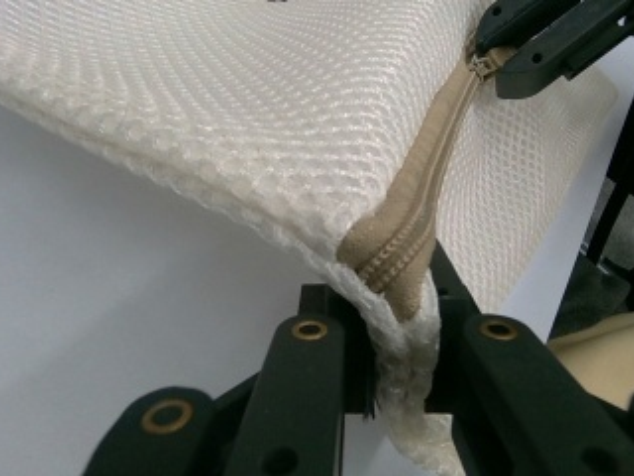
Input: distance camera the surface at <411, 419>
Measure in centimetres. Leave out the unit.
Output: 8.2
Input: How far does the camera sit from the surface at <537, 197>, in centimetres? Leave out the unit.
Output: 17.7
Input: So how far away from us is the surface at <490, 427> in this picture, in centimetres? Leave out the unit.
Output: 6.2
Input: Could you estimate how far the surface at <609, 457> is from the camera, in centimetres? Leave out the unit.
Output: 4.4
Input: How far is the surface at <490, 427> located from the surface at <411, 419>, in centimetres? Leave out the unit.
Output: 2.2
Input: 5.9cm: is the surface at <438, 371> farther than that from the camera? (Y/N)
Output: Y
